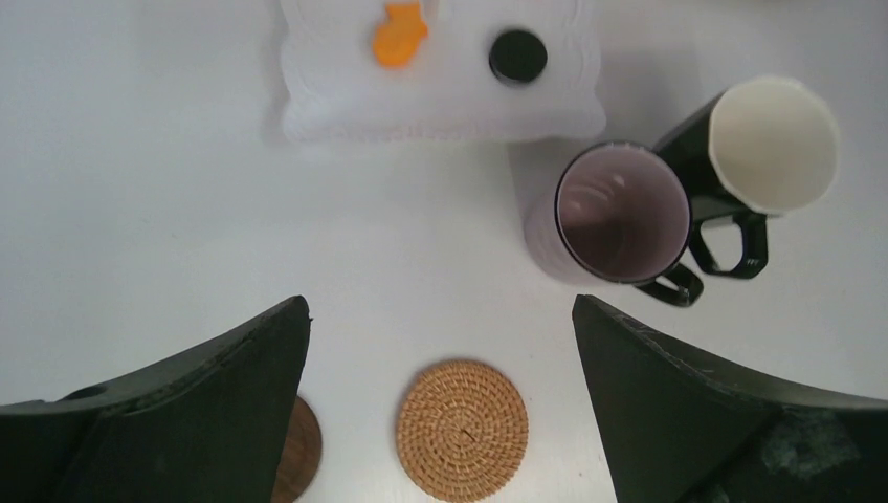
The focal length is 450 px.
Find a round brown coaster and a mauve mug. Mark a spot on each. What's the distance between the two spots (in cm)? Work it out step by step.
Round brown coaster: pixel (464, 413), depth ≈ 33.0 cm
Mauve mug: pixel (608, 220), depth ≈ 34.6 cm
Difference in the image plane ≈ 18.1 cm
Depth difference = 34.6 - 33.0 = 1.6 cm
Distance = √(difference in the image plane² + depth difference²) = √(18.1² + 1.6²) = 18.2 cm
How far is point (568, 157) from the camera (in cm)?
36.7
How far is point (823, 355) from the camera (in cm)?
36.4
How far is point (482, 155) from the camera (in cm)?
36.1
